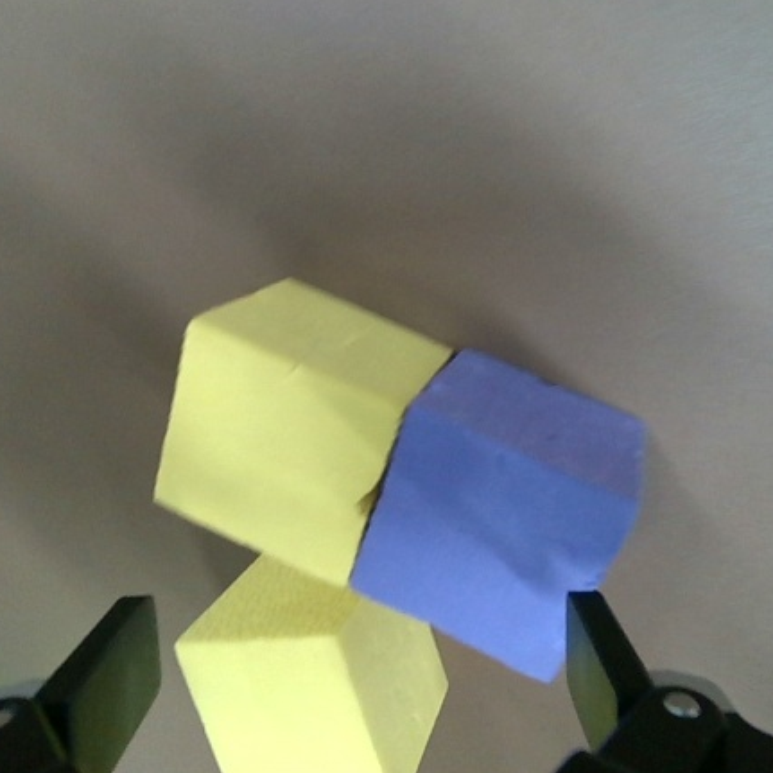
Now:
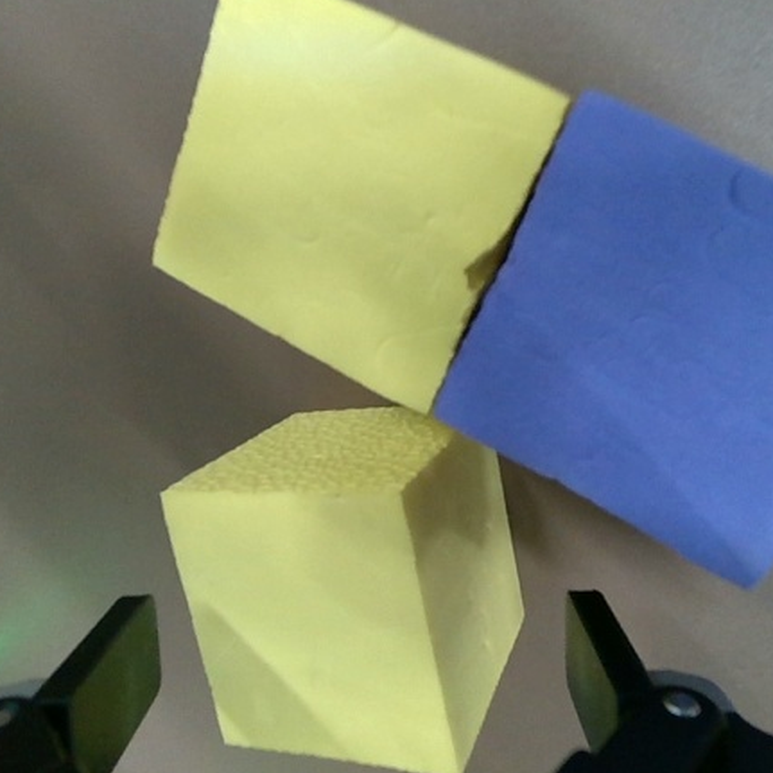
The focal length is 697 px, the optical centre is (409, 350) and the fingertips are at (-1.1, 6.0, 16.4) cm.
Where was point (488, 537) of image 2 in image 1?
[411, 637]
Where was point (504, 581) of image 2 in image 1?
[428, 666]
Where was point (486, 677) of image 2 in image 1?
[417, 739]
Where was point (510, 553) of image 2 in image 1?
[431, 643]
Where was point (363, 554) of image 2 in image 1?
[315, 676]
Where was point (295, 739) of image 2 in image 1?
out of view
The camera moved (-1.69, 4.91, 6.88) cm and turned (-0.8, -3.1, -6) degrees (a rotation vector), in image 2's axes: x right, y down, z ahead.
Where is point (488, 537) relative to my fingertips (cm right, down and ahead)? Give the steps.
In image 1: (411, 637)
Lens distortion: small
Corrected for the turn = (411, 637) rotated by (0.8, 3.1, 6) degrees = (419, 626)
Disparity in y = 626 - 537 = 89 px
Pixels from centre = 626 - 350 = 276 px
Depth = (focal length × move down - pixels from centre × move ahead) / disparity = (697 × 4.91 - 276 × 6.88) / 89 = (3422.27 - 1898.88) / 89 = 1523.39 / 89 = 17.1 cm
Right of the camera = (x - centre x) × depth / focal length = (488 - 409) × 17.1 / 697 = 1.9 cm
Down from the camera = (y - centre y) × depth / focal length = (537 - 350) × 17.1 / 697 = 4.6 cm
Offset = (right, down, depth) - fingertips = (1.9, 4.6, 17.1) - (-1.1, 6.0, 16.4) = (3.0, -1.4, 0.7) cm
Would the fingertips close on that exact spot? maybe
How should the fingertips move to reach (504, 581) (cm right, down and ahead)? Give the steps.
In image 1: (428, 666)
Lens distortion: small
Corrected for the turn = (428, 666) rotated by (0.8, 3.1, 6) degrees = (433, 657)
Disparity in y = 657 - 581 = 76 px
Pixels from centre = 657 - 350 = 307 px
Depth = (focal length × move down - pixels from centre × move ahead) / disparity = (697 × 4.91 - 307 × 6.88) / 76 = (3422.27 - 2112.16) / 76 = 1310.11 / 76 = 17.2 cm
Right of the camera = (x - centre x) × depth / focal length = (504 - 409) × 17.2 / 697 = 2.3 cm
Down from the camera = (y - centre y) × depth / focal length = (581 - 350) × 17.2 / 697 = 5.7 cm
Offset = (right, down, depth) - fingertips = (2.3, 5.7, 17.2) - (-1.1, 6.0, 16.4) = (3.4, -0.3, 0.8) cm
Would the fingertips close on that exact spot? maybe
